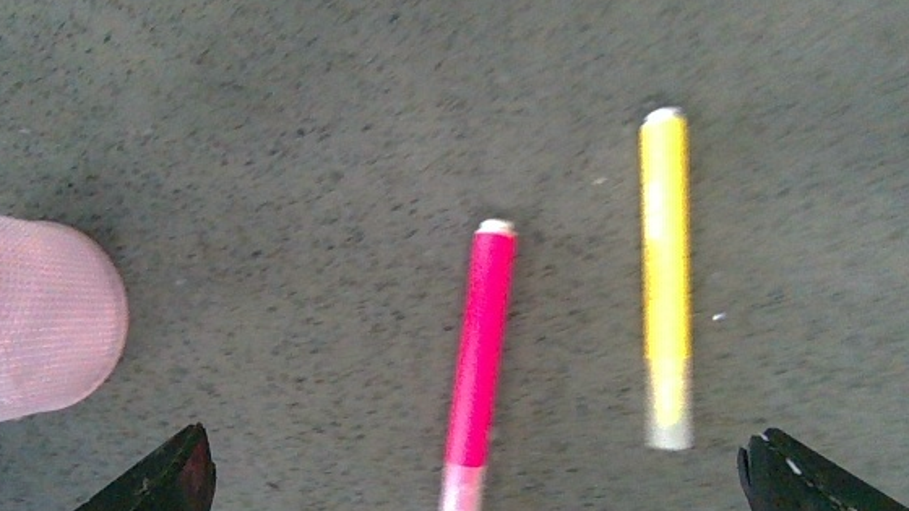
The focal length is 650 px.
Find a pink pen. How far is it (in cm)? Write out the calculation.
Pixel: (492, 252)
Opposite edges: (454, 385), (496, 390)
Size in pixels = sqrt((496 - 454)**2 + (390 - 385)**2) = 42 px
Actual size ~ 1.6 cm
Distance from the camera = focal length * actual size / size in pixels = 650 * 1.6 / 42 = 24.8 cm
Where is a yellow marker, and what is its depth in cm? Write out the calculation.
Pixel: (663, 135)
Opposite edges: (663, 109), (670, 448)
Size in pixels = sqrt((670 - 663)**2 + (448 - 109)**2) = 339 px
Actual size ~ 13.3 cm
Distance from the camera = focal length * actual size / size in pixels = 650 * 13.3 / 339 = 25.5 cm
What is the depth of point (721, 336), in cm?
25.4
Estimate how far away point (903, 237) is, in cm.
24.9
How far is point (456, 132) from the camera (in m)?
0.267
